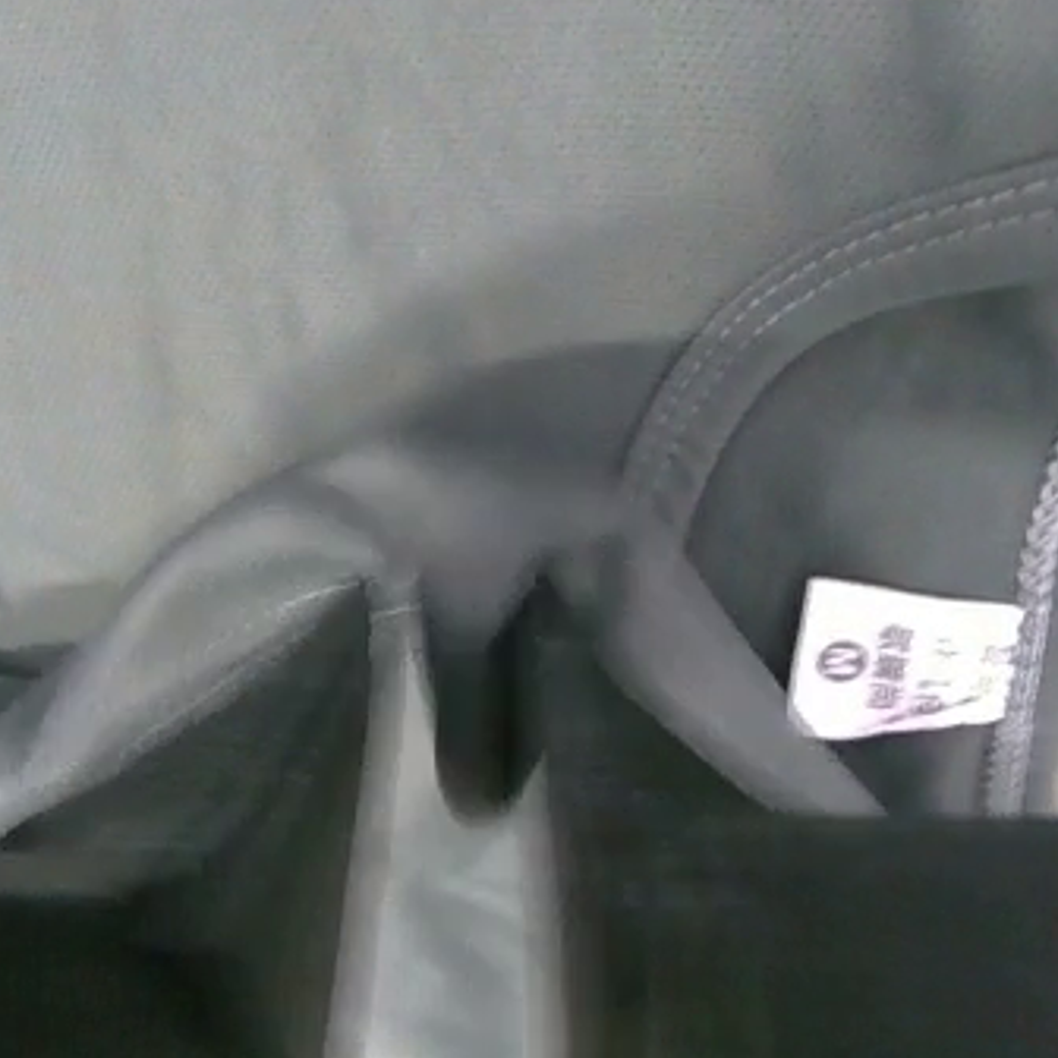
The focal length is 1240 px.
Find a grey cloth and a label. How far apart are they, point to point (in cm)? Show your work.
Grey cloth: pixel (20, 121), depth ≈ 17.6 cm
Label: pixel (889, 662), depth ≈ 18.7 cm
Difference in the image plane ≈ 15.0 cm
Depth difference = 18.7 − 17.6 = 1.1 cm
Distance = √(difference in the image plane² + depth difference²) = √(15.0² + 1.1²) = 15.0 cm
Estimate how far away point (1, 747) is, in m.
0.23
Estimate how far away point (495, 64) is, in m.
0.16
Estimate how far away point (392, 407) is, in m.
0.18
